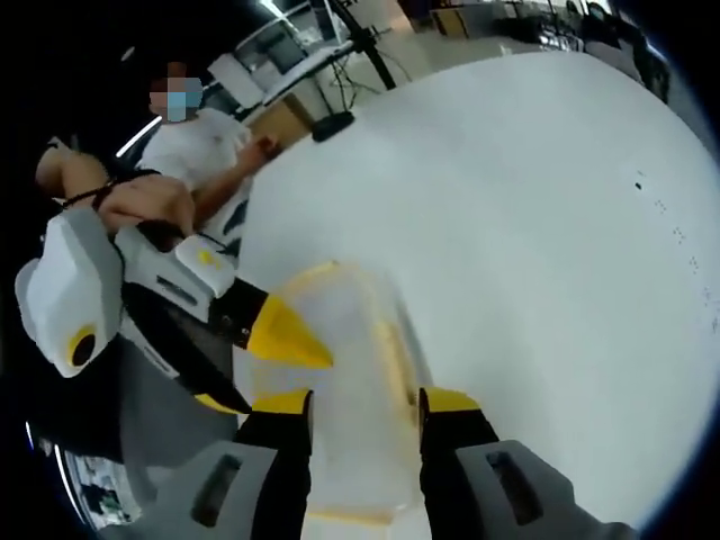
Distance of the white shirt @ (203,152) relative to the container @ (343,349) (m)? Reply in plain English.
My estimate is 0.830 m.
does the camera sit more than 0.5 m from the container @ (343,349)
No.
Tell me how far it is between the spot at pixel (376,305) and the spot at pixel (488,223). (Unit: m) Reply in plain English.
They're about 0.137 m apart.
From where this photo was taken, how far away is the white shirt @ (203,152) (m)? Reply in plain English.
Close to 0.603 m.
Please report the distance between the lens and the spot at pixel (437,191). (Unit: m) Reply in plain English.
Estimated at 0.248 m.
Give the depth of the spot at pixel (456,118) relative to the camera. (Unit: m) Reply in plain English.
That's 0.292 m.
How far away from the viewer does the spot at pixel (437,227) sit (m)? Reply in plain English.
Maybe 0.230 m.
